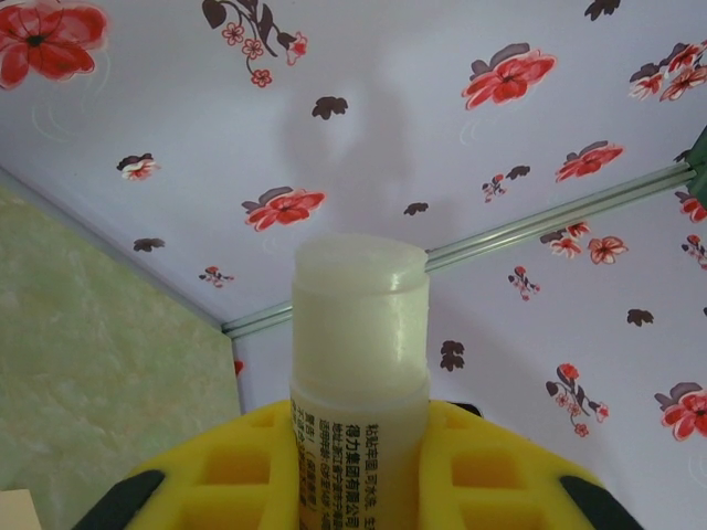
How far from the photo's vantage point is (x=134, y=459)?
465 millimetres

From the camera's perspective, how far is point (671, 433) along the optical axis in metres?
0.67

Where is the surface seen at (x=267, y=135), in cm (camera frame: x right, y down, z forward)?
(-10.1, -15.3, 51.3)

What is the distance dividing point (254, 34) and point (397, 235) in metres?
0.44

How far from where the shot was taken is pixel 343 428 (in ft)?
0.22

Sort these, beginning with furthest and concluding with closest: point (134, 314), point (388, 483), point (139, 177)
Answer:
point (134, 314) > point (139, 177) > point (388, 483)

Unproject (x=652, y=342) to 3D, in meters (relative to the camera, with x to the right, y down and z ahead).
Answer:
(0.508, 0.133, 0.731)

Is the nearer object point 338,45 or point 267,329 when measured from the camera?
point 338,45

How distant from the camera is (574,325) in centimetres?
76.9

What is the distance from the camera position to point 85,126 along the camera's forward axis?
43.5 cm

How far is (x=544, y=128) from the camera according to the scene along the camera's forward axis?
0.64 metres

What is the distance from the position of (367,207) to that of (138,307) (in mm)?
357

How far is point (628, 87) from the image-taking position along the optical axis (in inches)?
24.24

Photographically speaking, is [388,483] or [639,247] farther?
[639,247]

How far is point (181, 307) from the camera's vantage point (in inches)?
27.09

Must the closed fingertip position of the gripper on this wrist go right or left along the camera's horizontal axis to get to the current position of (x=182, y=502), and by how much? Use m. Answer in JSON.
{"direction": "left", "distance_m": 0.024}

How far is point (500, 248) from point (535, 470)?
0.84 metres

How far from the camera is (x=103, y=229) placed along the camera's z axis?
0.55m

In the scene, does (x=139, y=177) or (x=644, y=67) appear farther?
(x=644, y=67)

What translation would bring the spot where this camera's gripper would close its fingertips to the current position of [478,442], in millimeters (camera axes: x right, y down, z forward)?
(20, 0, -22)

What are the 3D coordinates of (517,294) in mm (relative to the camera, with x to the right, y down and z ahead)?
(308, 56, 813)

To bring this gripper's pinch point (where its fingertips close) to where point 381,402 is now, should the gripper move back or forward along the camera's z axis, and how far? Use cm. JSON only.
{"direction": "back", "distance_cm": 2.7}

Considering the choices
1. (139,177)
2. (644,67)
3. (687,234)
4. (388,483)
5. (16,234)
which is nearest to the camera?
(388,483)

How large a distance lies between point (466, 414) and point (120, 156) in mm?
506

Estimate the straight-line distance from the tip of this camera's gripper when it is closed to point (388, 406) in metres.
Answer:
0.03

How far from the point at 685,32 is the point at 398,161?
40.3 centimetres

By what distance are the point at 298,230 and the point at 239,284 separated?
6.53 inches
